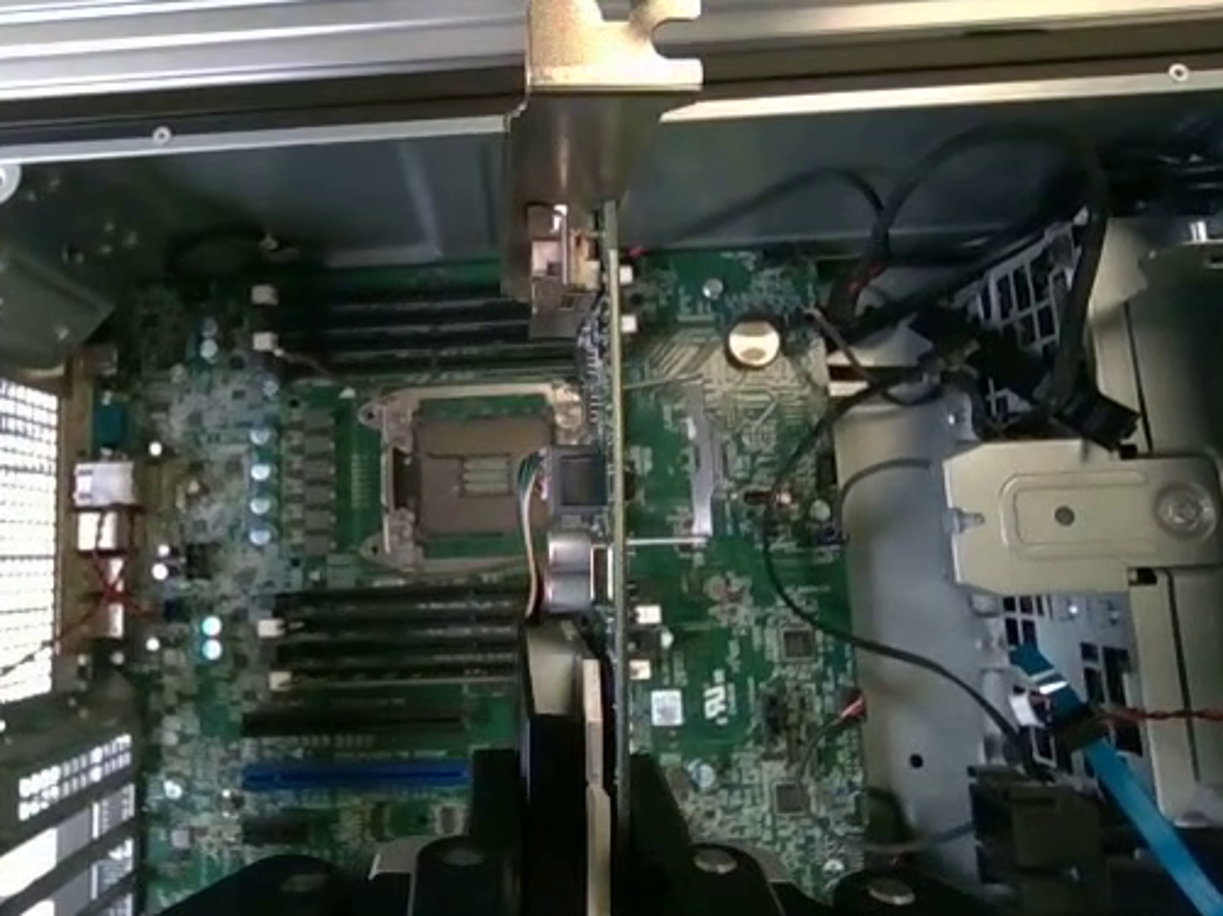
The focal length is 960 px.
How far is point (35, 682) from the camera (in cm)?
34.7
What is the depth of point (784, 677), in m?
0.377
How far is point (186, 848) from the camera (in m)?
0.380
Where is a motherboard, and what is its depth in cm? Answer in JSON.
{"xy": [335, 433], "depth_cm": 40.3}
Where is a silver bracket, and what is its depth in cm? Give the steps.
Position in the image: (1050, 519)
Edge pixels: (1084, 444), (1090, 590)
Size in pixels = √((1090 - 1084)² + (590 - 444)²) = 146 px
True size ≈ 4.6 cm
Depth = focal length × true size / size in pixels = 960 × 4.6 / 146 = 30.2 cm
